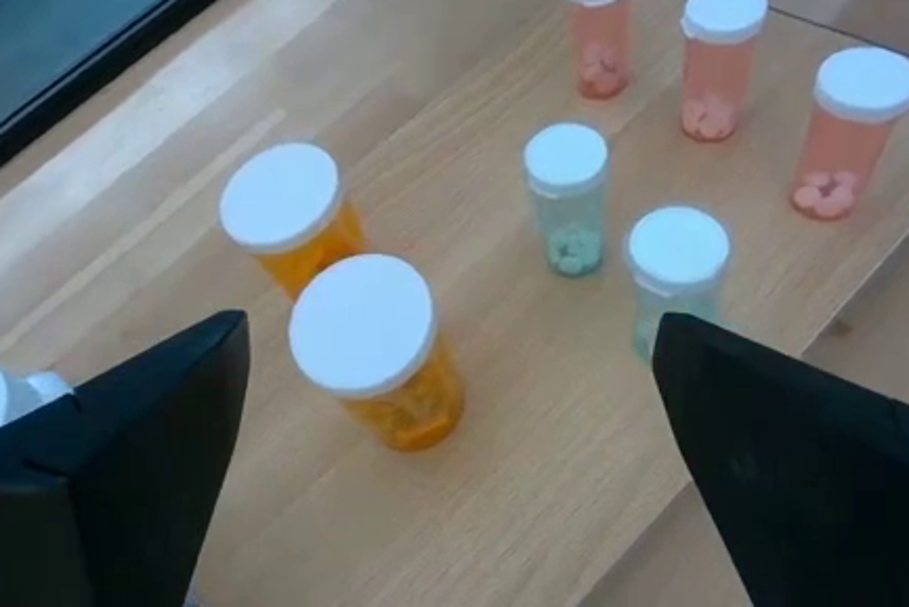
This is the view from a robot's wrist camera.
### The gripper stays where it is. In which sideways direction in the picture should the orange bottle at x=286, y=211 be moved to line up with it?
right

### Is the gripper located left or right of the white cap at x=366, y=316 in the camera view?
right

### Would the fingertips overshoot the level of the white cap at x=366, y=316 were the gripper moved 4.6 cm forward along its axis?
no

